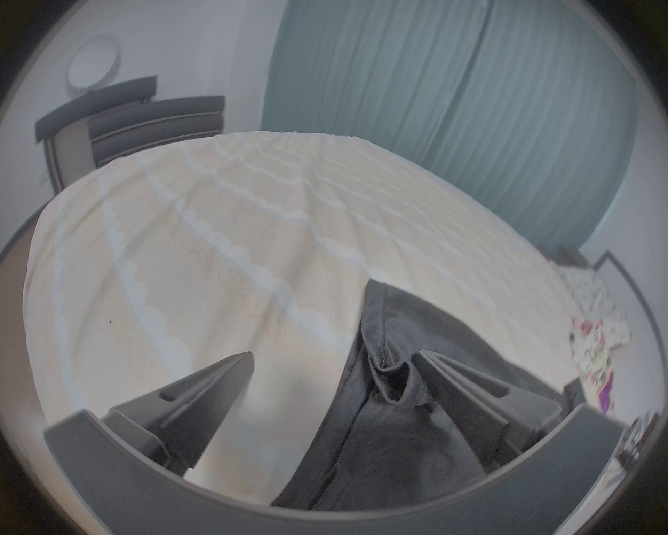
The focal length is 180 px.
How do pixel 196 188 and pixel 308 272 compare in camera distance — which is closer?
pixel 308 272

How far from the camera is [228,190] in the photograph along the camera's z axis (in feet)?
0.661

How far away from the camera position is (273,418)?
2.91 inches

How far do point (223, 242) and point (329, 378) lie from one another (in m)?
0.135

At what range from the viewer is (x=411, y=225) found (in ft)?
0.888

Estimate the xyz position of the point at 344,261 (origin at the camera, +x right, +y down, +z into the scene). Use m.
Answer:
(0.010, -0.006, 0.167)

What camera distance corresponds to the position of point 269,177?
257mm

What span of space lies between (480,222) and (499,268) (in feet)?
0.976

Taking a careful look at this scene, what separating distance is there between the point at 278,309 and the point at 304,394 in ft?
0.180

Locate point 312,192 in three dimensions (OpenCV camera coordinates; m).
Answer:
(-0.029, -0.103, 0.238)

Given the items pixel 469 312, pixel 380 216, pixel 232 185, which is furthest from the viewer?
pixel 380 216

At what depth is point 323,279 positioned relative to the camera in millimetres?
146

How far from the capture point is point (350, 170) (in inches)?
15.09

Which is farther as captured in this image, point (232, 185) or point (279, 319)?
point (232, 185)

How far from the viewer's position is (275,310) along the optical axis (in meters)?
0.115

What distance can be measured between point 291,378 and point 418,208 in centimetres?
37.3

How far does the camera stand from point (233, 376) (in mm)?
70

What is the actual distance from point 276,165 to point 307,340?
1.031 feet

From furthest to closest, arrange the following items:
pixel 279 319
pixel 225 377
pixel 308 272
pixel 308 272, pixel 279 319, pixel 225 377

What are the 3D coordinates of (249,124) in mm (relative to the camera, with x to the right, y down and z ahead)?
(-887, -1506, 1492)

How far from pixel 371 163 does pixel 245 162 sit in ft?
1.295

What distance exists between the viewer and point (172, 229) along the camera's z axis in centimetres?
13.3

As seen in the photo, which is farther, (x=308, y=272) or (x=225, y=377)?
(x=308, y=272)
